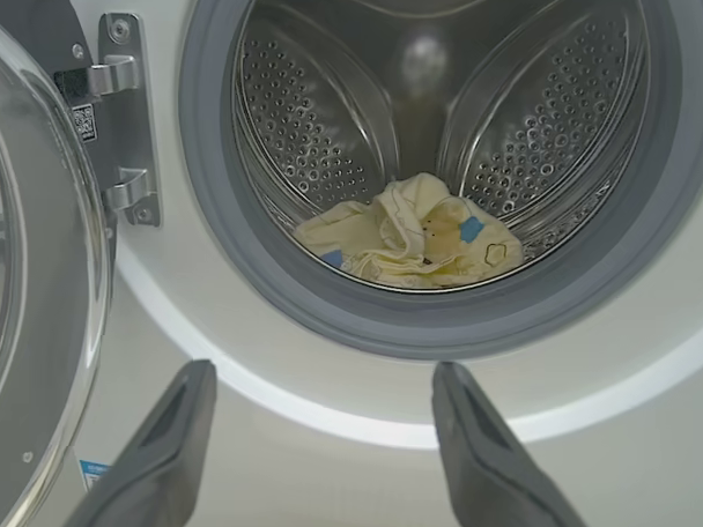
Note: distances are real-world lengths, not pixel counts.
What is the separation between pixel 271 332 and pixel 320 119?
11.63 inches

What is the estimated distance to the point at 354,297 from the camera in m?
0.44

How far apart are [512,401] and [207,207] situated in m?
0.27

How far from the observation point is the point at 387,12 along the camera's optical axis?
2.017ft

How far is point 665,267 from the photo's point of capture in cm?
37.7

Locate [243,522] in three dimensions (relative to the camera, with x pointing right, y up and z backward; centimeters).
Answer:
(-10.3, -24.8, -52.1)

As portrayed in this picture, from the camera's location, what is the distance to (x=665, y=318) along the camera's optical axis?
39.1cm

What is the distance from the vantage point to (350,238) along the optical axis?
577mm

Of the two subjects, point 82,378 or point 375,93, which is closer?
point 82,378

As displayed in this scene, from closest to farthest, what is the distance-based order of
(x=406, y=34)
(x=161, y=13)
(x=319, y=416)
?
(x=161, y=13) → (x=319, y=416) → (x=406, y=34)

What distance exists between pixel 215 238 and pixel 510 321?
219mm

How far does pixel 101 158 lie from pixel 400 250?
0.991ft

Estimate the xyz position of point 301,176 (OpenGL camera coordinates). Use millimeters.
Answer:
(-55, 94, -618)

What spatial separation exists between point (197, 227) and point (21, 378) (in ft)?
0.54

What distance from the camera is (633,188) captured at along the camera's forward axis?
1.216 ft

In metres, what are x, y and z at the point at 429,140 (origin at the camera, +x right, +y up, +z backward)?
(0.093, 0.147, -0.697)

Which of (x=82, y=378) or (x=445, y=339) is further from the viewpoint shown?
(x=445, y=339)

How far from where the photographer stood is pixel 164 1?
1.087 ft

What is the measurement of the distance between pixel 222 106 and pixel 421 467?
0.32 meters

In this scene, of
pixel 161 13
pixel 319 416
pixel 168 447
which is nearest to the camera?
pixel 168 447

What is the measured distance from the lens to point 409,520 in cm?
49.2

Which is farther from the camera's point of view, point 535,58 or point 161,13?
point 535,58

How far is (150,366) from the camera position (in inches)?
17.36
